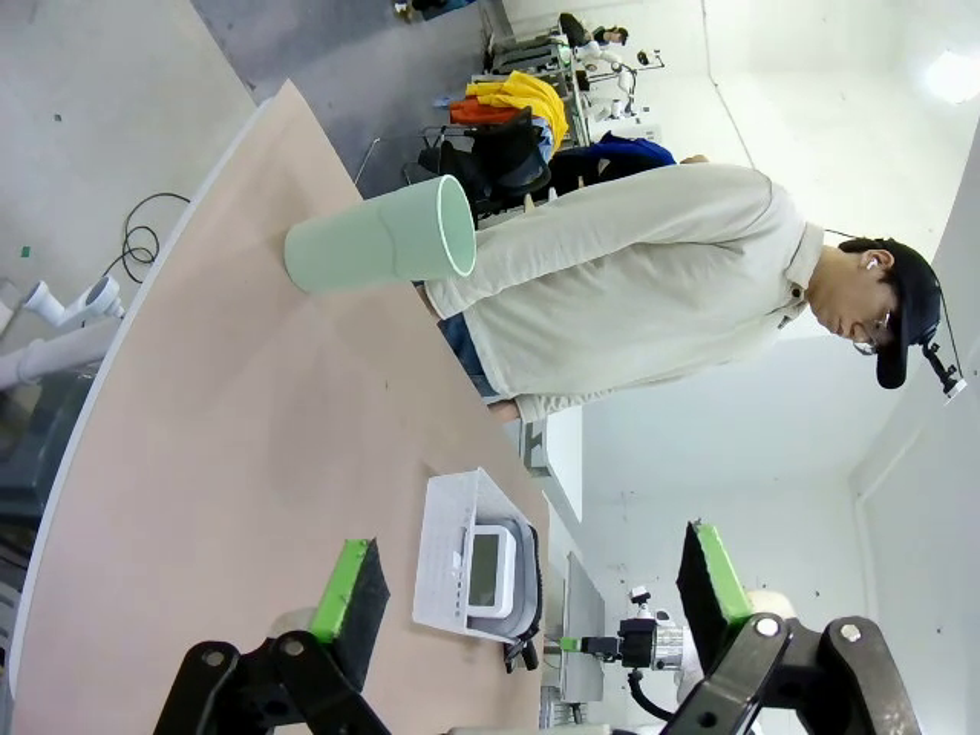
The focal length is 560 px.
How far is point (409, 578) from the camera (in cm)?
64.1
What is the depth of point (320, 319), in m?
0.526
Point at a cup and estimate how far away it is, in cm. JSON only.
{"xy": [385, 236], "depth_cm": 43.6}
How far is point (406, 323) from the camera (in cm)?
71.2
